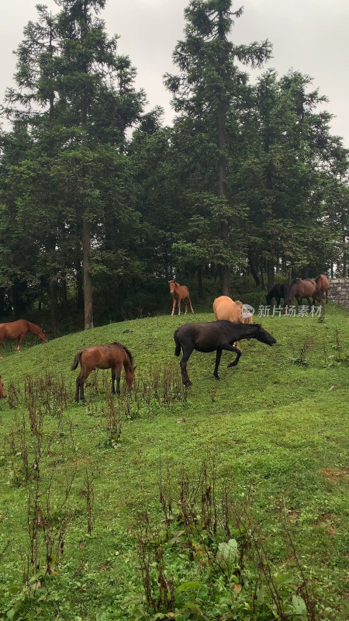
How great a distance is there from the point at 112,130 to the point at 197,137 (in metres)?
6.50

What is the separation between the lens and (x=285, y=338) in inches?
612

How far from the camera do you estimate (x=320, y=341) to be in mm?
14703

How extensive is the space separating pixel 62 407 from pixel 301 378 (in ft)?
23.6

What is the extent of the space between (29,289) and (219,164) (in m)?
18.6

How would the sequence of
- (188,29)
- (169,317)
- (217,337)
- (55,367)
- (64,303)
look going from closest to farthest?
(217,337) < (55,367) < (169,317) < (188,29) < (64,303)

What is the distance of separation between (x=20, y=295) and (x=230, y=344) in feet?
81.8

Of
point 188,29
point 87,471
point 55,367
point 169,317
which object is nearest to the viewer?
point 87,471

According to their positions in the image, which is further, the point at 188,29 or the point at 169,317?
the point at 188,29

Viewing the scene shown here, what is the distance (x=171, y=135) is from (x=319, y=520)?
25.9 meters

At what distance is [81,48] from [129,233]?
11840 mm

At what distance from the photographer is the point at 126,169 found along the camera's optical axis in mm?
24875

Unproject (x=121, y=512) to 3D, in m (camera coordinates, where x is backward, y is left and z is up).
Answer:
(-5.37, 0.78, -2.95)

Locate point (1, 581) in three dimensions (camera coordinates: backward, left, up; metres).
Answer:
(-4.07, 1.92, -3.01)

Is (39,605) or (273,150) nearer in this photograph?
(39,605)

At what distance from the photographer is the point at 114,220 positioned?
86.3ft

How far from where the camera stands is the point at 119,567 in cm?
423

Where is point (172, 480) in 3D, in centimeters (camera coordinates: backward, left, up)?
(-614, 3, -284)

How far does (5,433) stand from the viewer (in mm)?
8977

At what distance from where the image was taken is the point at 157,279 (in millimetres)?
30953

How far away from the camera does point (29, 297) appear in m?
33.0

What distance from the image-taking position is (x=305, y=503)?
5.28 metres

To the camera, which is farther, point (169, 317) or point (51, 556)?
point (169, 317)
